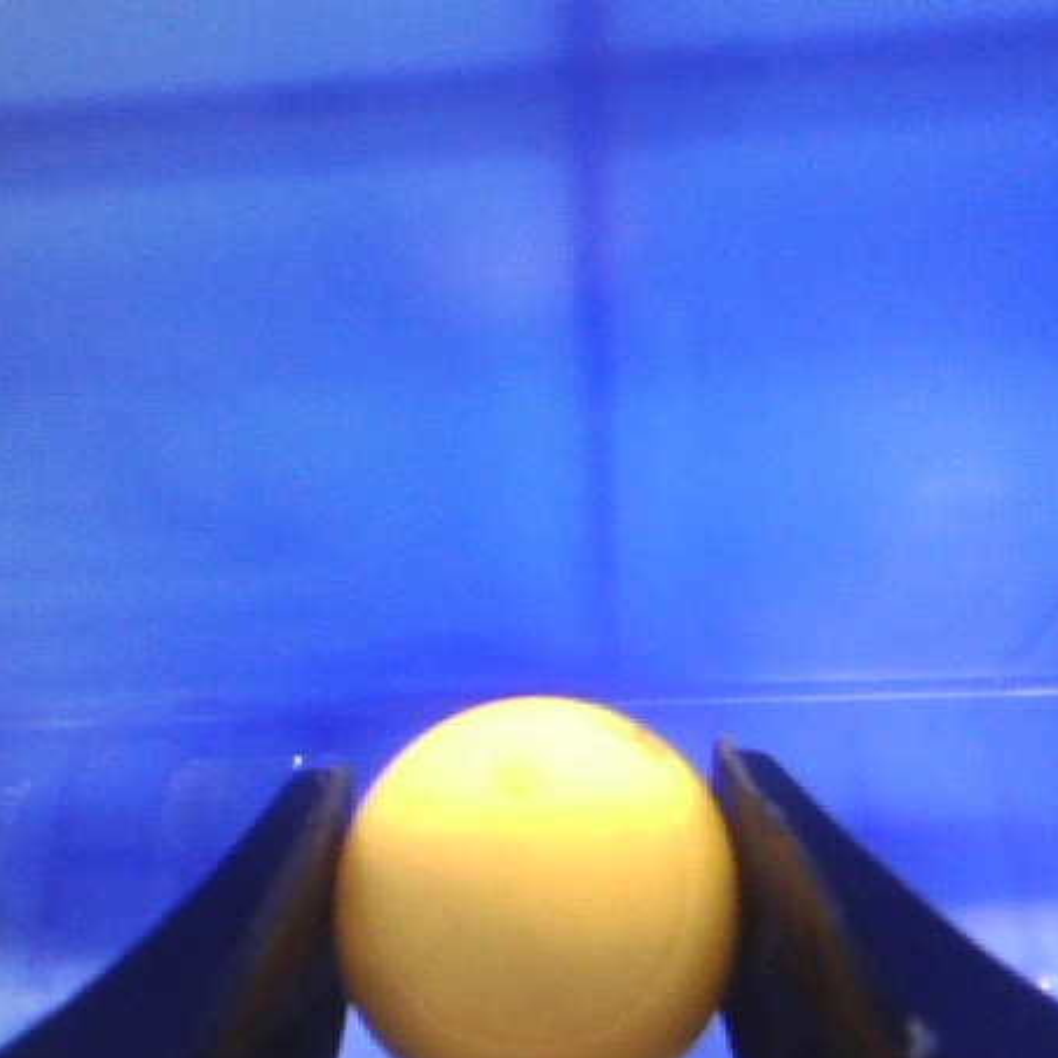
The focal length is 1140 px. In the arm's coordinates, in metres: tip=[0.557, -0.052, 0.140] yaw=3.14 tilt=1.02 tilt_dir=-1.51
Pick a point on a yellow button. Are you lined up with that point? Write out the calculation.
Yellow button: at (534, 888)
Where the gripper would land if lowered straight down: (532, 848)
Error right in the image ≈ 0.002 m
Error up in the image ≈ -0.010 m
Image right, in the arm's axes = (cos(yaw), sin(yaw)) = (cos(3.14), sin(3.14)) = (-1.000, 0.002)
Image up, in the arm's axes = (-sin(yaw), cos(yaw)) = (-0.002, -1.000)
Move = error right × image right + error up × image up = 0.002 × (-1.000, 0.002) + (-0.010) × (-0.002, -1.000) = (-0.002, 0.010) m
Target = tip + move = (0.557, -0.052) + (-0.002, 0.010) = (0.555, -0.042) m
Distance to move = √((-0.002)² + 0.010²) = 0.010 m
Lined up (within 0.02 m)? 0.010 < 0.02, so yes
